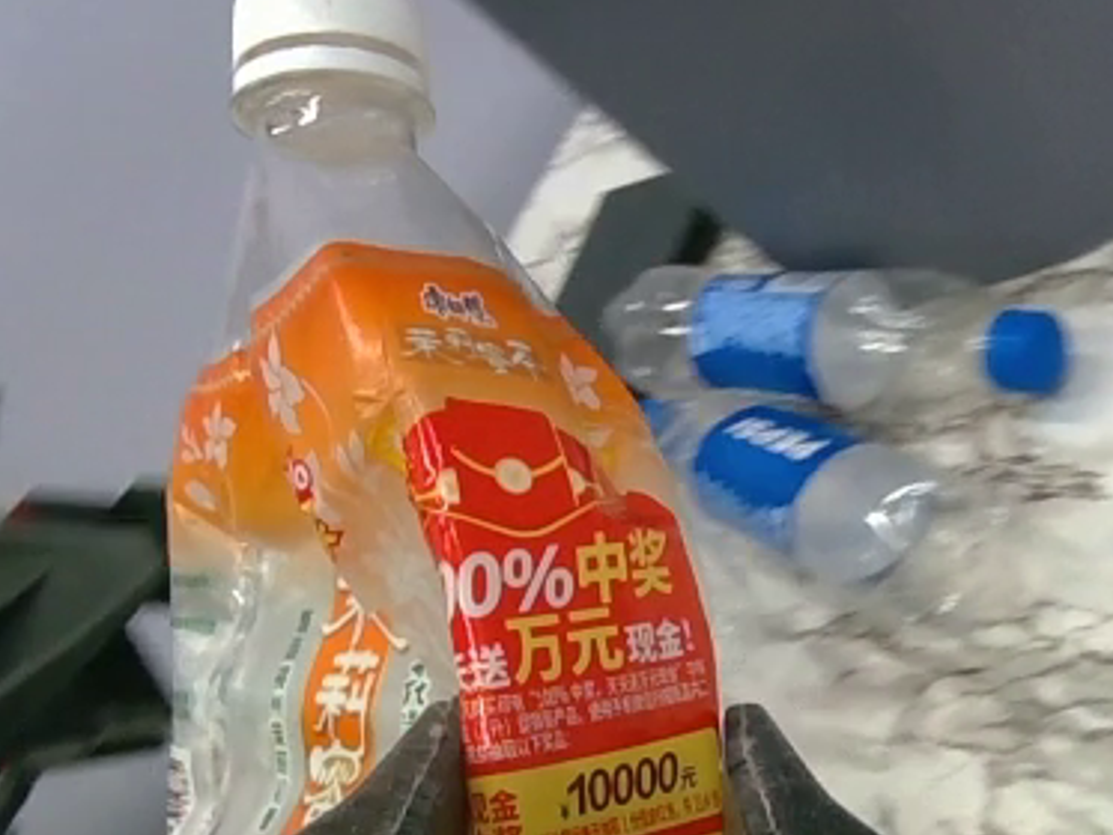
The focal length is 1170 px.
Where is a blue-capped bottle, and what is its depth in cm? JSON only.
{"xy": [884, 344], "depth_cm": 46.5}
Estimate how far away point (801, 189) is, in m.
0.473
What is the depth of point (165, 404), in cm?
78.0
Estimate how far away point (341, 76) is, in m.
0.172
